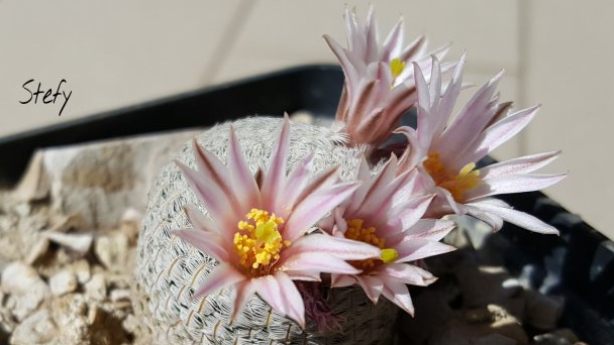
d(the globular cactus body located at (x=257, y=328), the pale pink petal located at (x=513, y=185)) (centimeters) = 4
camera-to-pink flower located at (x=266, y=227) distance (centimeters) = 15
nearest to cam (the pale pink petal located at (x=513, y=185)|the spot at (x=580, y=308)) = pale pink petal located at (x=513, y=185)
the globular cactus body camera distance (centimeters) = 16
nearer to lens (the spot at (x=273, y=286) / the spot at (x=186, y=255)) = spot at (x=273, y=286)
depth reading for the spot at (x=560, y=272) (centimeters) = 20
